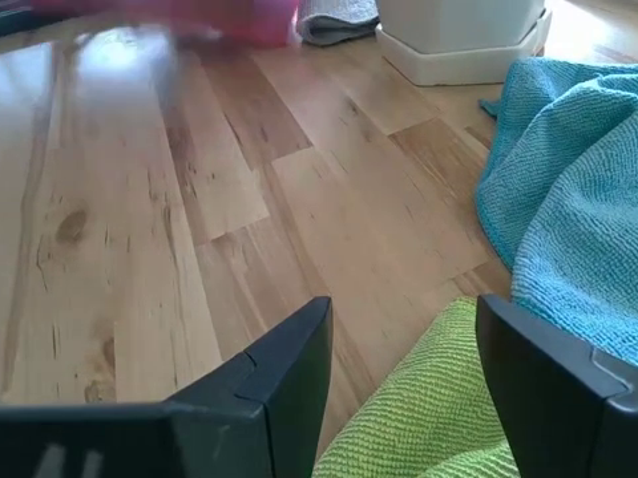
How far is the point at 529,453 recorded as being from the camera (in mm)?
76

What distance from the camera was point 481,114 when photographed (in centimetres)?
27.5

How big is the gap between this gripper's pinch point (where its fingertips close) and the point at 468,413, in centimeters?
5.4

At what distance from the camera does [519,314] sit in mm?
88

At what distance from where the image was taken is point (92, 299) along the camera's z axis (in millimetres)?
230

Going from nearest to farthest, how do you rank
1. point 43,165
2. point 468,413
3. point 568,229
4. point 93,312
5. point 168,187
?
point 468,413
point 568,229
point 93,312
point 168,187
point 43,165

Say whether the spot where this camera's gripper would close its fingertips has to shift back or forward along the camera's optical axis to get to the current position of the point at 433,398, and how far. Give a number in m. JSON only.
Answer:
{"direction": "forward", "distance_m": 0.032}

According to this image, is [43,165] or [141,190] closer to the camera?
[141,190]

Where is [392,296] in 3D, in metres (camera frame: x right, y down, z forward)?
(0.034, 0.026, 0.192)

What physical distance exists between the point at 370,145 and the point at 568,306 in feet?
0.537

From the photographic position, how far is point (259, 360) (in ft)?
0.236

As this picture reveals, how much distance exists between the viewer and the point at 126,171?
308 millimetres

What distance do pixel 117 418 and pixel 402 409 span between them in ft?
0.386

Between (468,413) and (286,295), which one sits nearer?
(468,413)

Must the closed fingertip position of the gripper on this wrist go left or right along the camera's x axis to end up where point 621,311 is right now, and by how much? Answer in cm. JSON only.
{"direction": "right", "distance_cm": 8.6}

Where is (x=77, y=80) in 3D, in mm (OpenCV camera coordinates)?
(-230, -153, 442)

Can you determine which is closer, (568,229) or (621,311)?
(621,311)

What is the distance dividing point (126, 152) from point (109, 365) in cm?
18.0

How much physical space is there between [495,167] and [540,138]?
29mm

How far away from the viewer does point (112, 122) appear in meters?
0.365

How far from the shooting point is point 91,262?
0.250m

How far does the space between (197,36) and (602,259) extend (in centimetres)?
45.0

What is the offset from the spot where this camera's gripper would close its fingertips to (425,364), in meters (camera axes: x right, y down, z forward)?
(0.015, 0.025, 0.042)

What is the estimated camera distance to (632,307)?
14.4cm

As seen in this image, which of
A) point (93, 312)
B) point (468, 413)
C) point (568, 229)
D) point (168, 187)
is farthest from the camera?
point (168, 187)

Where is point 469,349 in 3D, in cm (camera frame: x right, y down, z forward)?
(5.4, 4.0, 14.9)

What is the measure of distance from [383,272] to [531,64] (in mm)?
162
